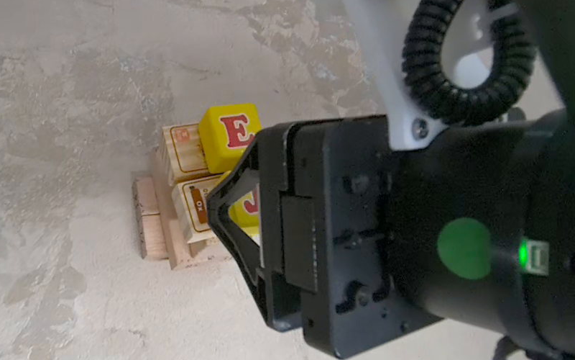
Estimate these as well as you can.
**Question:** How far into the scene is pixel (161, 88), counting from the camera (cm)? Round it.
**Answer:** ~36 cm

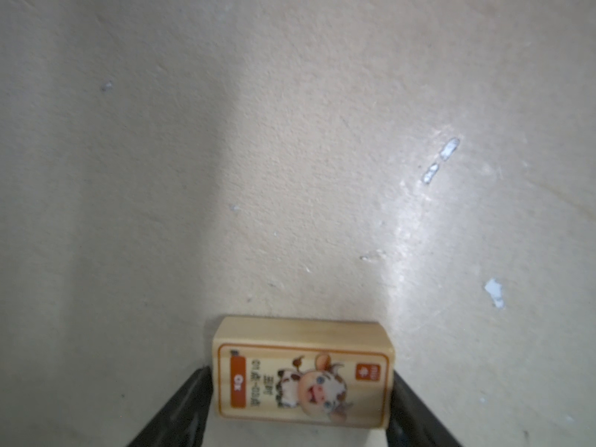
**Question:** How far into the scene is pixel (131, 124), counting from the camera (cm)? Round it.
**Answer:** ~9 cm

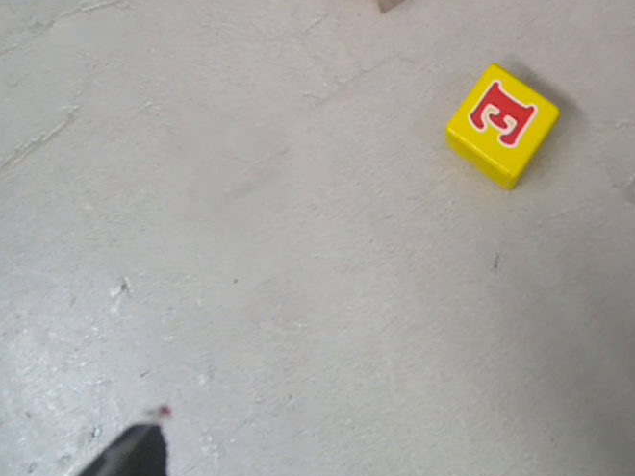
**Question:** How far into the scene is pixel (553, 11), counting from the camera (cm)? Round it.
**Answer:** ~23 cm

